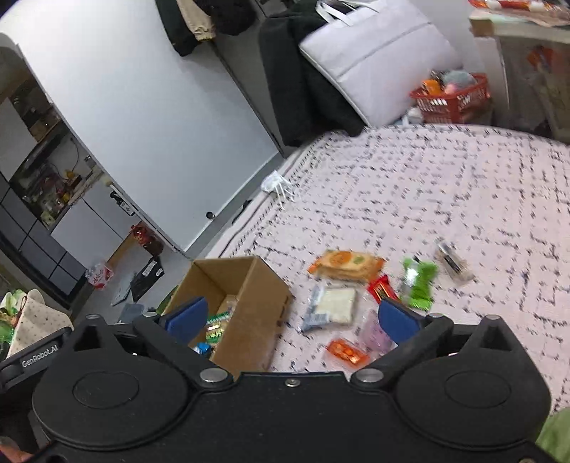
Q1. Relative to the camera, is the red bar @ <383, 289> farther off than the orange biscuit pack @ <346, 264>?
A1. No.

Q2. Say the depth of the white packet @ <333, 303>. [mm] Tell me briefly.
A2. About 323 millimetres from the camera.

Q3. Need the farther of the pinkish pouch @ <374, 333> and the box @ <249, 313> from the camera. Answer in a sentence.
A3. The more distant is the box.

Q4. the depth at the green wrapper @ <419, 283>, in mm? Tell me briefly.
A4. 272 millimetres, roughly.

Q5. Can you tell how far the small orange sweet @ <347, 353> is from the camera, in mm? Answer in a sentence.
A5. It's 267 millimetres away.

Q6. Estimate the distance between the camera and the spot at <236, 186>. [mm] Answer in a sentence.
A6. It's roughly 1633 millimetres from the lens.

Q7. Need depth of the spot at <93, 187> from the camera. [mm] Tell me briefly.
A7. 1935 millimetres from the camera.

